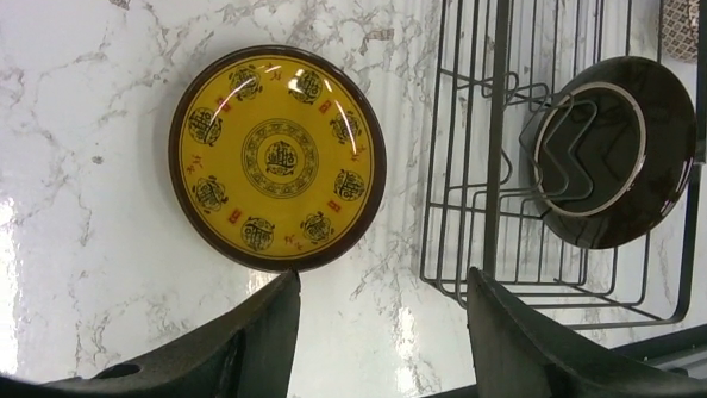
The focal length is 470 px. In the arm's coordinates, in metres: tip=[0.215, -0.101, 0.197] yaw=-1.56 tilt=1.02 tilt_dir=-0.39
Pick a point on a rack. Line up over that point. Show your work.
Rack: pixel (538, 6)
Spot straight below the gripper: (240, 257)
Gap right in the image ≈ 0.298 m
Gap up in the image ≈ 0.242 m
Image right, in the arm's axes = (cos(yaw), sin(yaw)) = (cos(-1.56), sin(-1.56)) = (0.011, -1.000)
Image up, in the arm's axes = (-sin(yaw), cos(yaw)) = (1.000, 0.011)
Move = gap right × image right + gap up × image up = 0.298 × (0.011, -1.000) + 0.242 × (1.000, 0.011) = (0.245, -0.295) m
Target = tip + move = (0.215, -0.101) + (0.245, -0.295) = (0.460, -0.396) m
Length of the move = √(0.245² + (-0.295)²) = 0.383 m
Lined up already (within 0.02 m)? 0.383 ≥ 0.02, so no
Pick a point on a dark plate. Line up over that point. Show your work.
Dark plate: pixel (614, 145)
Spot straight below the gripper: (240, 257)
Gap right in the image ≈ 0.260 m
Gap up in the image ≈ 0.081 m
Image right, in the arm's axes = (cos(yaw), sin(yaw)) = (cos(-1.56), sin(-1.56)) = (0.011, -1.000)
Image up, in the arm's axes = (-sin(yaw), cos(yaw)) = (1.000, 0.011)
Move = gap right × image right + gap up × image up = 0.260 × (0.011, -1.000) + 0.081 × (1.000, 0.011) = (0.084, -0.259) m
Target = tip + move = (0.215, -0.101) + (0.084, -0.259) = (0.299, -0.360) m
Length of the move = √(0.084² + (-0.259)²) = 0.272 m
Lined up already (within 0.02 m)? 0.272 ≥ 0.02, so no
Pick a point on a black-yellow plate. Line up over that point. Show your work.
Black-yellow plate: pixel (279, 154)
Spot straight below the gripper: (240, 257)
Gap right in the image ≈ 0.029 m
Gap up in the image ≈ 0.070 m
Image right, in the arm's axes = (cos(yaw), sin(yaw)) = (cos(-1.56), sin(-1.56)) = (0.011, -1.000)
Image up, in the arm's axes = (-sin(yaw), cos(yaw)) = (1.000, 0.011)
Move = gap right × image right + gap up × image up = 0.029 × (0.011, -1.000) + 0.070 × (1.000, 0.011) = (0.070, -0.028) m
Target = tip + move = (0.215, -0.101) + (0.070, -0.028) = (0.285, -0.129) m
Length of the move = √(0.070² + (-0.028)²) = 0.075 m
Lined up already (within 0.02 m)? 0.075 ≥ 0.02, so no
